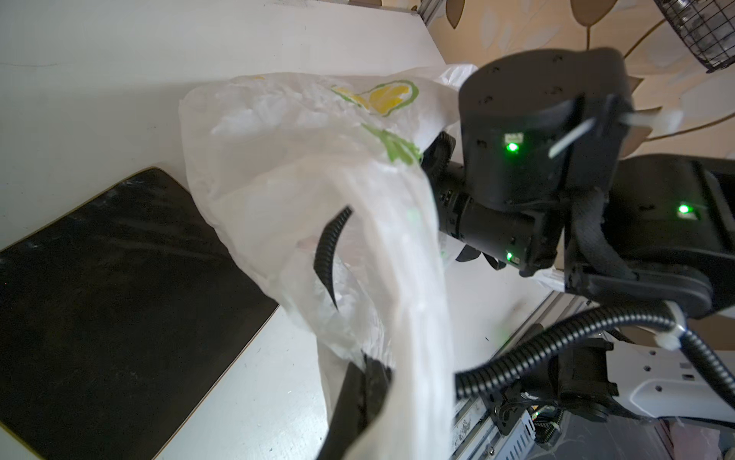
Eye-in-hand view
Q1. Depth reading at point (298, 38)? Report lengths in mm.
A1. From where the picture was taken, point (298, 38) is about 455 mm away.

Q2. distance camera point (487, 98)
Report lengths in mm.
A2. Point (487, 98) sits 129 mm from the camera.

Q3. Estimate the distance from the camera to point (470, 190). Report lengths in mm.
A3. From the look of it, point (470, 190) is 166 mm from the camera.

Q4. I want to know how far point (77, 311) is from the camera. Report lengths in mm.
A4. Point (77, 311) has a depth from the camera of 225 mm.

Q5. Check whether the distance from the camera to point (626, 82) is below 44 mm. Return a boolean.
A5. false

Q6. Compute the depth of point (524, 437) in camera coordinates. Report lengths in mm.
A6. The picture puts point (524, 437) at a depth of 400 mm.

Q7. depth from camera for point (197, 43)
Report lengths in mm.
A7. The camera is separated from point (197, 43) by 369 mm.

